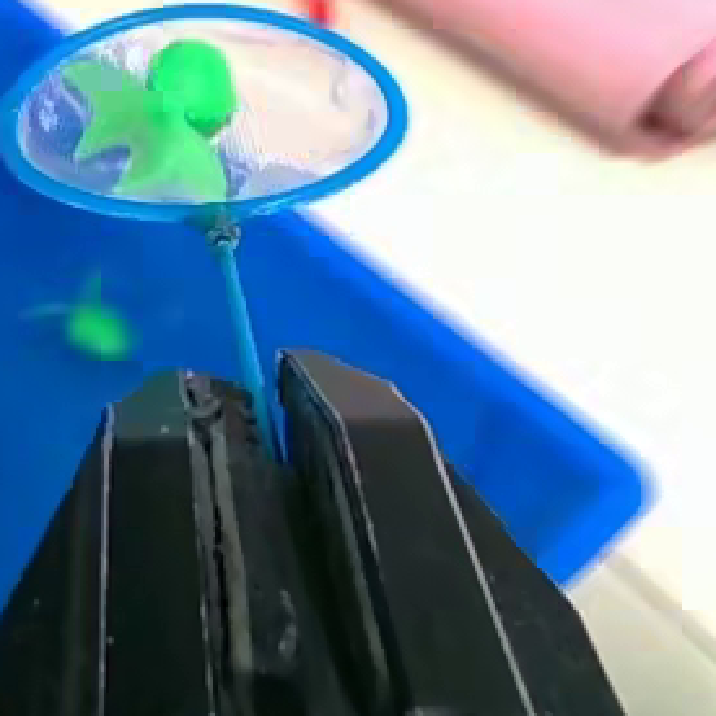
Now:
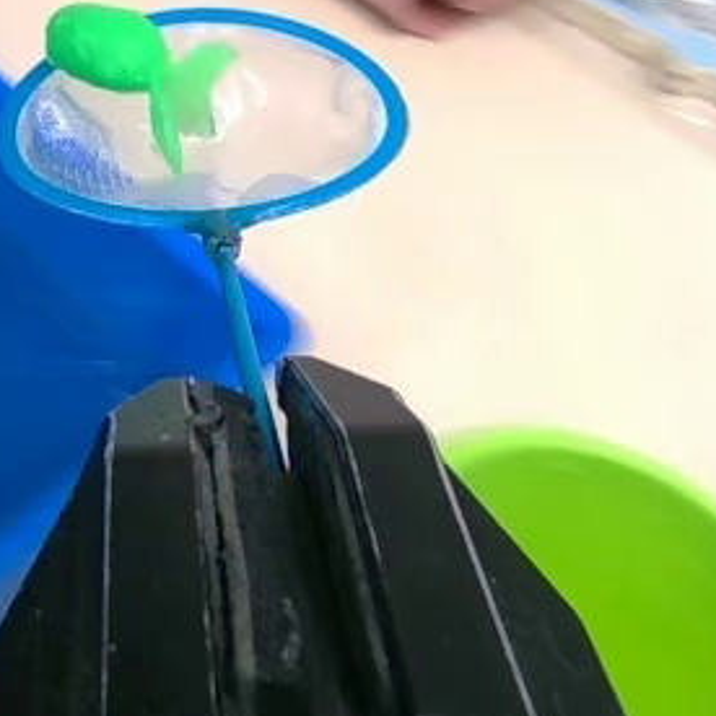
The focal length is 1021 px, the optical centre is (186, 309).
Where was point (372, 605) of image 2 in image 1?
on the gripper
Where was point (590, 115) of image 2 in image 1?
out of view
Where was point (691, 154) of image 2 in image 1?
out of view
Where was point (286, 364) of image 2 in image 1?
on the gripper
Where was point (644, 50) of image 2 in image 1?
out of view
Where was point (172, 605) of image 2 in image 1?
on the gripper
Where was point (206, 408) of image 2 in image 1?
on the gripper
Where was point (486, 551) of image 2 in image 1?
on the gripper
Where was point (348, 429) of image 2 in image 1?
on the gripper
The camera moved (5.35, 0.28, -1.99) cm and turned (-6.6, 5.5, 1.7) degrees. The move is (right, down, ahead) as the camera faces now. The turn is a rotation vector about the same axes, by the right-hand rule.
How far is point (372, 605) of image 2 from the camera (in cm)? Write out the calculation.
Match in image 1: it moves with the camera, so can't triangulate
Depth by eye ≈ 6.2 cm
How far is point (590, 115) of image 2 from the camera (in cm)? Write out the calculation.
Match in image 1: out of view, so can't triangulate
Depth by eye ≈ 51.2 cm
